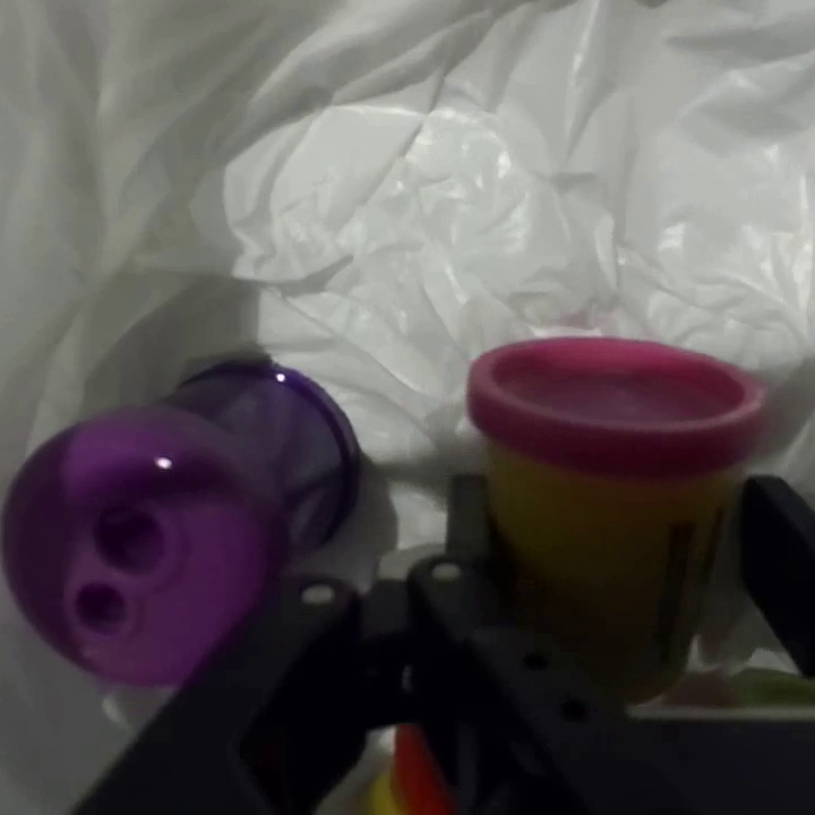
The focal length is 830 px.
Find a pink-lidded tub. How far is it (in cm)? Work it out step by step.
Position in the image: (615, 498)
Opposite edges: (487, 471), (717, 544)
Span in pixels = √((717 − 487)² + (544 − 471)²) = 241 px
Physical span ≈ 4.2 cm
Depth = focal length × physical span / span in pixels = 830 × 4.2 / 241 = 14.5 cm
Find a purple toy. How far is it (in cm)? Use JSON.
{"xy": [189, 515], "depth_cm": 12.5}
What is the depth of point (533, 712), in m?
0.087
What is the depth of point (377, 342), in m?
0.172
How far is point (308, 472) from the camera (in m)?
0.161
